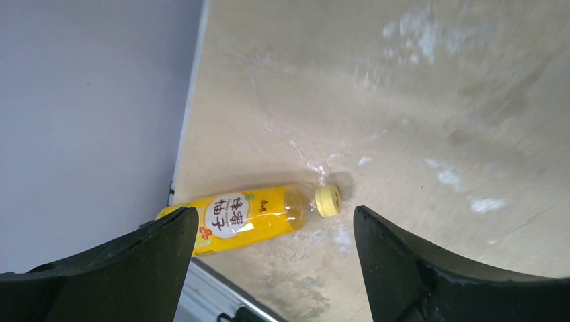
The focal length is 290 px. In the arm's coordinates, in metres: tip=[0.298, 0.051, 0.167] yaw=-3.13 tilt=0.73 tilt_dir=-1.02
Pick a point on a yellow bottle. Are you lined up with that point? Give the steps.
Yellow bottle: at (248, 216)
Where the gripper would land, going straight down: (346, 156)
Gap right in the image ≈ -0.082 m
Gap up in the image ≈ -0.058 m
Image right, in the arm's axes = (cos(yaw), sin(yaw)) = (cos(-3.13), sin(-3.13)) = (-1.000, -0.012)
Image up, in the arm's axes = (-sin(yaw), cos(yaw)) = (0.012, -1.000)
Move = gap right × image right + gap up × image up = -0.082 × (-1.000, -0.012) + (-0.058) × (0.012, -1.000) = (0.081, 0.059) m
Target = tip + move = (0.298, 0.051) + (0.081, 0.059) = (0.379, 0.110) m
Length of the move = √(0.081² + 0.059²) = 0.100 m
Lined up (within 0.02 m)? 0.100 ≥ 0.02, so no
